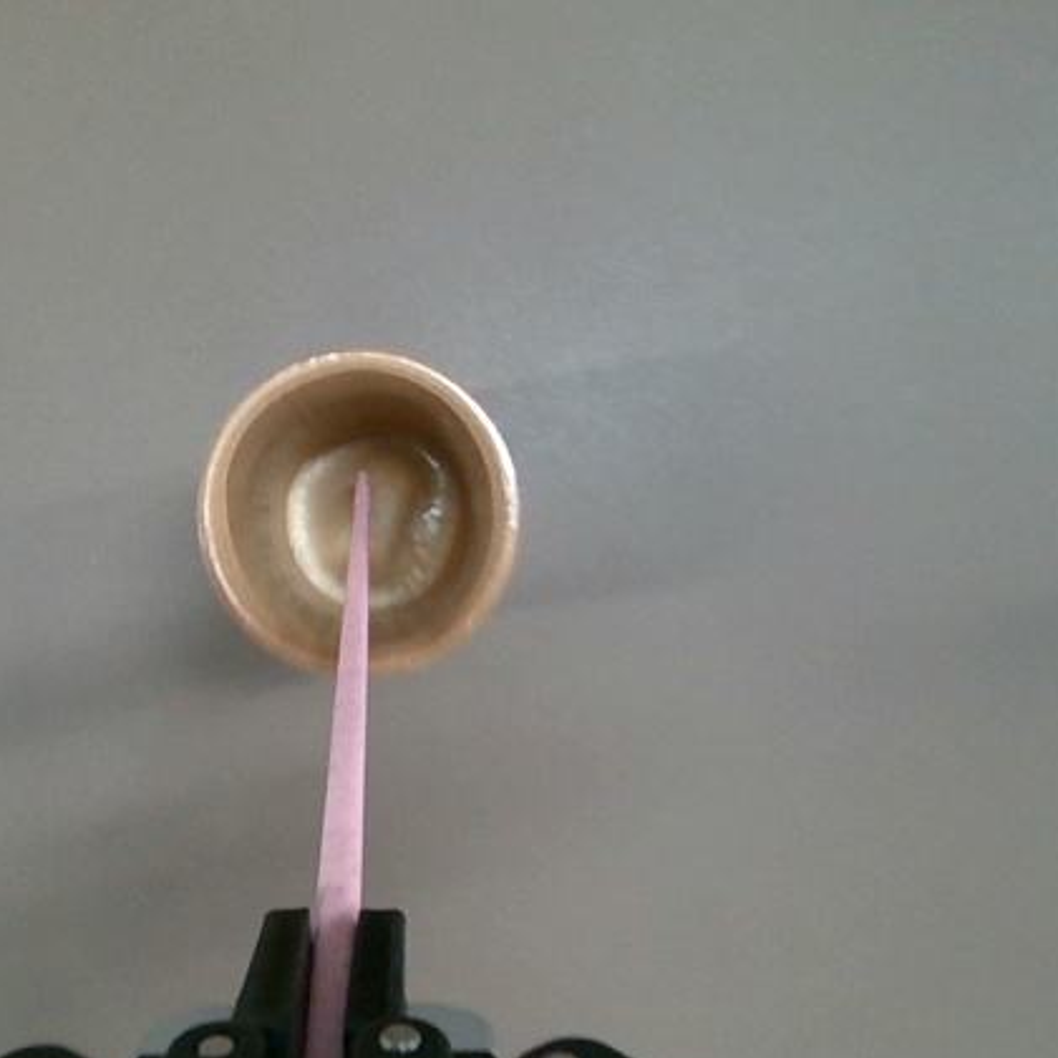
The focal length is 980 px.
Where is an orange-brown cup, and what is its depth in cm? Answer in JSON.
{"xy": [421, 530], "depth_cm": 35.1}
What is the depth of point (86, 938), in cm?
38.8
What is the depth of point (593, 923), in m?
0.387
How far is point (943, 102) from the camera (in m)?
0.357
